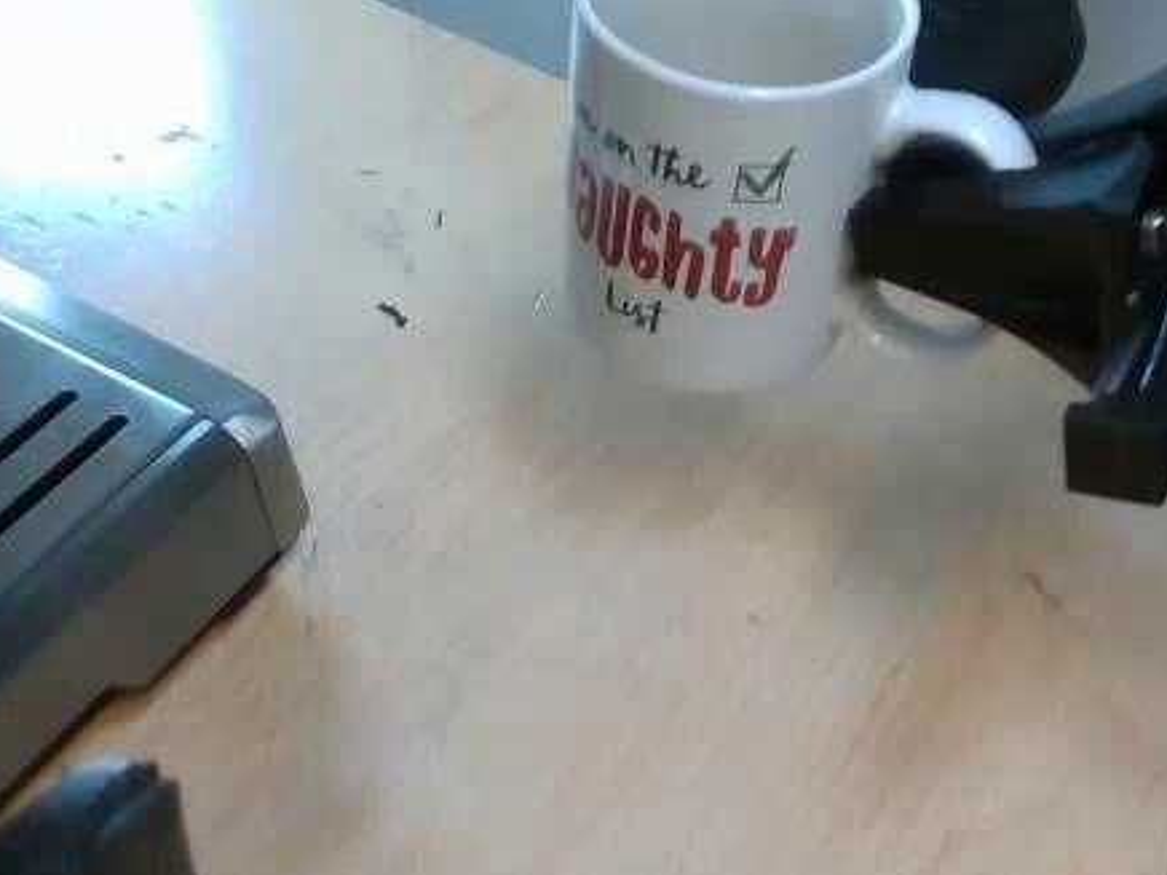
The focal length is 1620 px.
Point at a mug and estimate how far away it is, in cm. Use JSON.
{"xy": [745, 30], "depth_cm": 42.3}
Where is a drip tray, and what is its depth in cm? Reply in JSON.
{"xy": [9, 525], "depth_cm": 39.0}
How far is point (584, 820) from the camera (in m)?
0.422
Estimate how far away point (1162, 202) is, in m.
0.351
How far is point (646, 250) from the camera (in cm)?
39.3
